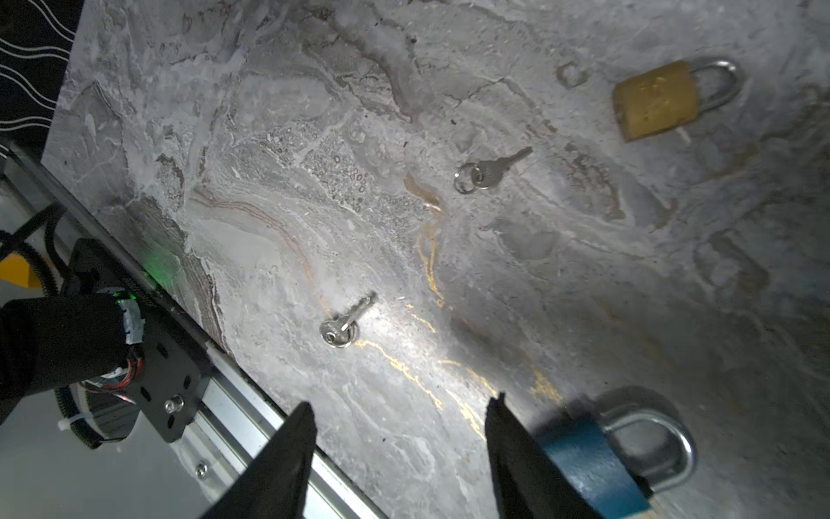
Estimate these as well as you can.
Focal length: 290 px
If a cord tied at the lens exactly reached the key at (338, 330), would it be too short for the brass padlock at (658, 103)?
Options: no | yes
no
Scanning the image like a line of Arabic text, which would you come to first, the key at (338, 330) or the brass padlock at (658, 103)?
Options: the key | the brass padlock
the brass padlock
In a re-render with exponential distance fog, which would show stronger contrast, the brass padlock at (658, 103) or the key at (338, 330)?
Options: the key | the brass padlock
the brass padlock
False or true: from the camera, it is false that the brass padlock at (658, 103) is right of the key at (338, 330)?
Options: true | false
false
